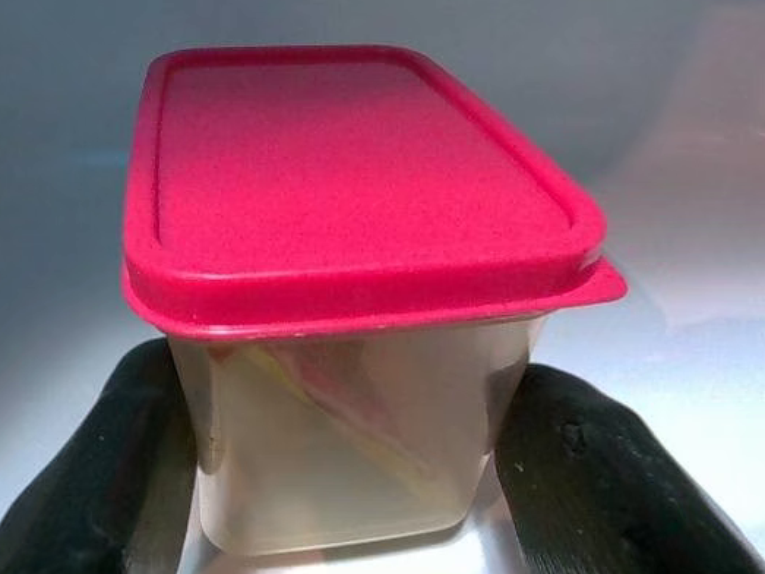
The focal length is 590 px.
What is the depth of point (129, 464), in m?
0.067
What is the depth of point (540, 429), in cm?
8.2
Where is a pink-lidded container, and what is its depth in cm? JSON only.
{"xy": [353, 248], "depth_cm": 7.2}
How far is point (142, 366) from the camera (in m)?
0.085
